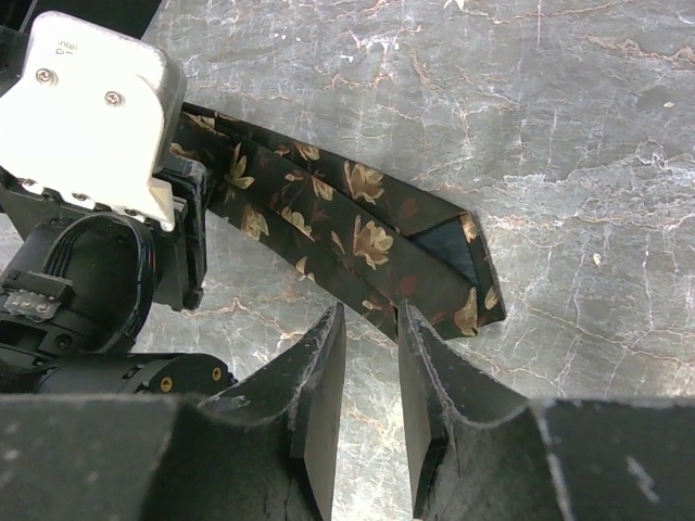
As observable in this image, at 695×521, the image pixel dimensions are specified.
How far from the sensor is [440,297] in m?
0.239

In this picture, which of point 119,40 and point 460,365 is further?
point 119,40

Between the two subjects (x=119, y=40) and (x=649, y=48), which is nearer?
(x=119, y=40)

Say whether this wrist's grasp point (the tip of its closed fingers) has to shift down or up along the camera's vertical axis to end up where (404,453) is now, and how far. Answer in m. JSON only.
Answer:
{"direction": "down", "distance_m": 0.089}

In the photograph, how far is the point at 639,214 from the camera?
20.2cm

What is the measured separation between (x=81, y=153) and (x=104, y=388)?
0.252ft

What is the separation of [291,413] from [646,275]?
0.633 feet

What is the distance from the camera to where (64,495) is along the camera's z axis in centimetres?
3.1

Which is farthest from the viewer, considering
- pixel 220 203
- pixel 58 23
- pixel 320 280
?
pixel 220 203

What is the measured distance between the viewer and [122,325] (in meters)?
0.201

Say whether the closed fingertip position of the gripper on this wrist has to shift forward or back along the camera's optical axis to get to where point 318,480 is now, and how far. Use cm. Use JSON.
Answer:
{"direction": "back", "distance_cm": 6.5}

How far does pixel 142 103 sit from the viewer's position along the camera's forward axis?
15.4cm

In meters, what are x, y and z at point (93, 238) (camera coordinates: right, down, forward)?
(-0.105, -0.009, 0.201)

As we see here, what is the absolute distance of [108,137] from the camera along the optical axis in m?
0.156

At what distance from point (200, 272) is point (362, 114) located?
132 millimetres

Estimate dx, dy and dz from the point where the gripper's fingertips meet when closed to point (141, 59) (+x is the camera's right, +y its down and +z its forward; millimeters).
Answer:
(-72, -81, 2)

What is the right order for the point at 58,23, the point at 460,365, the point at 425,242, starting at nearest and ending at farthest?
1. the point at 460,365
2. the point at 58,23
3. the point at 425,242

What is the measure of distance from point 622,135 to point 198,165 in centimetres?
19.3

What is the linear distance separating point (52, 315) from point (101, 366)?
0.050 m

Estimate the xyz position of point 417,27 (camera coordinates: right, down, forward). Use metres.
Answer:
(0.041, -0.134, 0.267)

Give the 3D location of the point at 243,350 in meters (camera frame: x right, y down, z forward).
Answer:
(-0.069, 0.061, 0.322)

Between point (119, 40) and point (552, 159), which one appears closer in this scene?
point (119, 40)

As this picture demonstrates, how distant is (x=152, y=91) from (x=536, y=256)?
178mm

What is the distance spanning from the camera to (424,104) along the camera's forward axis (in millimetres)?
262

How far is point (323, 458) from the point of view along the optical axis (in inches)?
3.63

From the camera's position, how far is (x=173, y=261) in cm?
21.9

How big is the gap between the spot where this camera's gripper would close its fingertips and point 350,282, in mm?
119
